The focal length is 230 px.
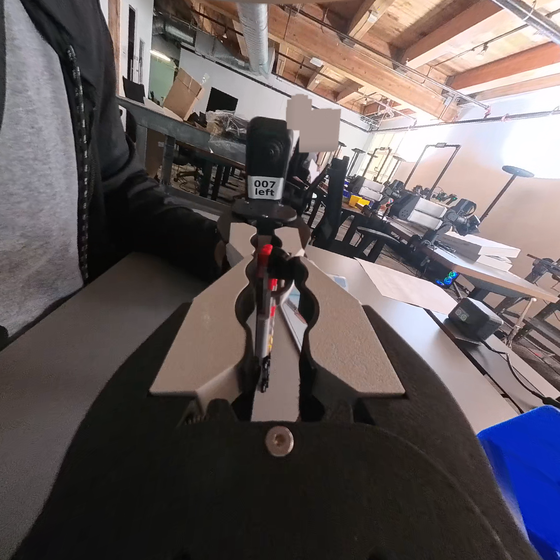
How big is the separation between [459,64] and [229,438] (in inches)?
265.17

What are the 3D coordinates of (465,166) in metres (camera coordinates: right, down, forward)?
(3.536, -2.171, 4.490)

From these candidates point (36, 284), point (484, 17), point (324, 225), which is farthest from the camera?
point (484, 17)

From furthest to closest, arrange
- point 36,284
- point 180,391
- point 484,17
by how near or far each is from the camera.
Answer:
point 484,17 > point 36,284 > point 180,391

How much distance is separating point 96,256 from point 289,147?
268 millimetres

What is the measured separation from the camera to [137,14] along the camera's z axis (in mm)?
4373

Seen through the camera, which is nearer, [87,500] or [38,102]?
[87,500]

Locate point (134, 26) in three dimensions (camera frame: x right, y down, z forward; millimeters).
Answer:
(-2712, -4710, 4374)

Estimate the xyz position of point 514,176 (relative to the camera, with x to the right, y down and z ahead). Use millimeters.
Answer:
(3483, -1537, 3492)

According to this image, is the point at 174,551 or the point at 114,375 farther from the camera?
the point at 114,375

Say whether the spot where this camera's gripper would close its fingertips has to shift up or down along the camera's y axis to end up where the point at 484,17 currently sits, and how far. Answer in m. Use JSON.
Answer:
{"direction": "up", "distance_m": 3.267}

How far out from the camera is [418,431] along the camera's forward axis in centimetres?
5.7

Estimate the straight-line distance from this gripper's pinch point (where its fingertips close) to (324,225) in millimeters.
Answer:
1506

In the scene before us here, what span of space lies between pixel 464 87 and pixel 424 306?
6.115m

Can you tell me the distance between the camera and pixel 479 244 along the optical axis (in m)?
1.364

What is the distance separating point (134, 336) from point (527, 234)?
4.911 metres

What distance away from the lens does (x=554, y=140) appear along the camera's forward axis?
331.6cm

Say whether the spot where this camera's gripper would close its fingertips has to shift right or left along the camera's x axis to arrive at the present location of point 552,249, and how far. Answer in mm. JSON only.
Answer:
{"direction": "right", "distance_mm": 3592}

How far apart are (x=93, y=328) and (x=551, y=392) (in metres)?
0.692

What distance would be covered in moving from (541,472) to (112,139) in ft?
1.810

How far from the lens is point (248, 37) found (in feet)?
14.110

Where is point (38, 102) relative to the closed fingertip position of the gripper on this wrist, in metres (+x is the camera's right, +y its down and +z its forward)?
(-0.180, -0.118, 0.023)

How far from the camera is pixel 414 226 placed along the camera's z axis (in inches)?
75.19

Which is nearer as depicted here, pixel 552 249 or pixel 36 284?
pixel 36 284

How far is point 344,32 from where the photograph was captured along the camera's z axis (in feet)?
14.188

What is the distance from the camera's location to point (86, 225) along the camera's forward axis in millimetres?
249

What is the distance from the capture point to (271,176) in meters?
0.252
